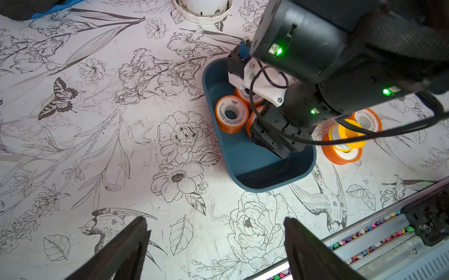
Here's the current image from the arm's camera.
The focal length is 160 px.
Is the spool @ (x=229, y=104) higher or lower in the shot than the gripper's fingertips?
The spool @ (x=229, y=104) is higher in the shot.
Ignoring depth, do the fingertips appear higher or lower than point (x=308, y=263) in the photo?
In the photo, the fingertips appear higher than point (x=308, y=263).
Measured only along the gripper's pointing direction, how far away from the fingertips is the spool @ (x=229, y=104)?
26.2 cm more.
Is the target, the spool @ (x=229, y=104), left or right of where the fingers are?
The answer is right.
